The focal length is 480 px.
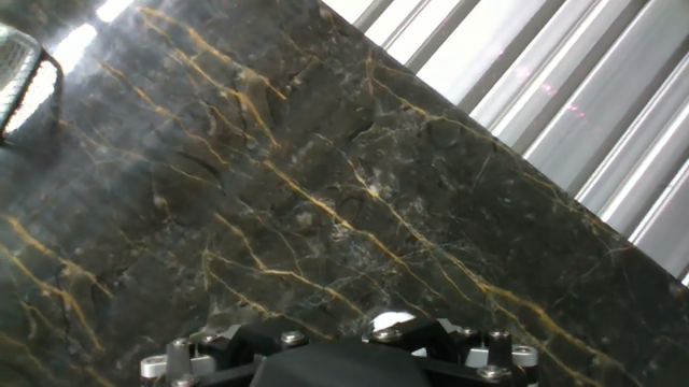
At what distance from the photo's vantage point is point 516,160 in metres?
0.287

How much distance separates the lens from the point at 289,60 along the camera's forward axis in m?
0.289

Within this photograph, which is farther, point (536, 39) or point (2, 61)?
point (536, 39)

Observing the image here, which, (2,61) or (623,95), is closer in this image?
(2,61)

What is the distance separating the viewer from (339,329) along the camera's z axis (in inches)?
10.65

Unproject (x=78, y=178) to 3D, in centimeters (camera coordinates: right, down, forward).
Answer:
(-15.2, -0.6, 27.6)

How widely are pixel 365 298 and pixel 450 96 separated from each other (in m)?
0.130

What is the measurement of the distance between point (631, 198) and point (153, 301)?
281mm

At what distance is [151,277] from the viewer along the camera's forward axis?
27.0 cm

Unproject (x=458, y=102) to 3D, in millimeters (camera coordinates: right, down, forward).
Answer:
(66, -52, 292)

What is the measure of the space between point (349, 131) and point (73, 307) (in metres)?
0.181

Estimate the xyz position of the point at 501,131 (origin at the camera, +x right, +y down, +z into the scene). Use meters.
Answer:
(0.091, -0.034, 0.291)

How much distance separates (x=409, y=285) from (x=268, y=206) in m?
0.092

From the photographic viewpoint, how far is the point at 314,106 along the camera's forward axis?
28.7cm

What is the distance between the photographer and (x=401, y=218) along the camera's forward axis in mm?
280

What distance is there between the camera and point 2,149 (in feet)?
0.907

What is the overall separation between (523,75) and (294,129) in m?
0.142

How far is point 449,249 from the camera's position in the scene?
0.279m

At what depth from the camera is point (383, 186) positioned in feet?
0.925

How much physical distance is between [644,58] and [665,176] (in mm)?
74

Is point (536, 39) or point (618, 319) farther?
point (536, 39)
